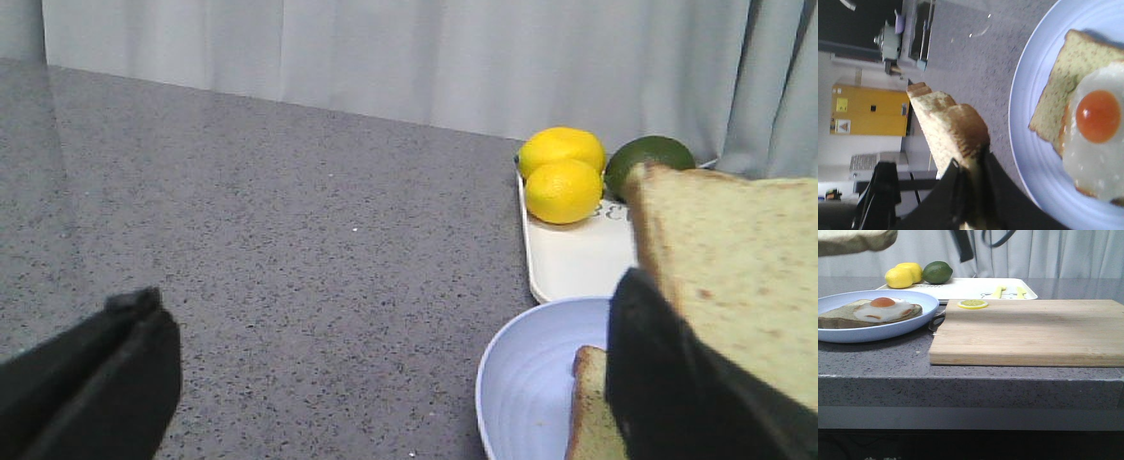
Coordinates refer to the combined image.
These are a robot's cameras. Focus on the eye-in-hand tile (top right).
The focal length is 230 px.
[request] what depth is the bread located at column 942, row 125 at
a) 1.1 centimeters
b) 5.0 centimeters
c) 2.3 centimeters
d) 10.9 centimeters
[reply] d
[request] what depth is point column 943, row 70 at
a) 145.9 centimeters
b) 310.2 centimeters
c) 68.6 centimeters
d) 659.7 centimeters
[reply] c
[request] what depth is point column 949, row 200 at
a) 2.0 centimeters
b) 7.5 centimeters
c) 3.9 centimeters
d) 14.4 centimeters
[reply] b
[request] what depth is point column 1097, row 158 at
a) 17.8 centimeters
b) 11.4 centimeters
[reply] a
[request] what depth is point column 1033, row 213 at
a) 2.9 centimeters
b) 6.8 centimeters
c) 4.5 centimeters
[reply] b
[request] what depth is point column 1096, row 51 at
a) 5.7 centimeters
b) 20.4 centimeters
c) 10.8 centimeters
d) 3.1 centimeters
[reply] b
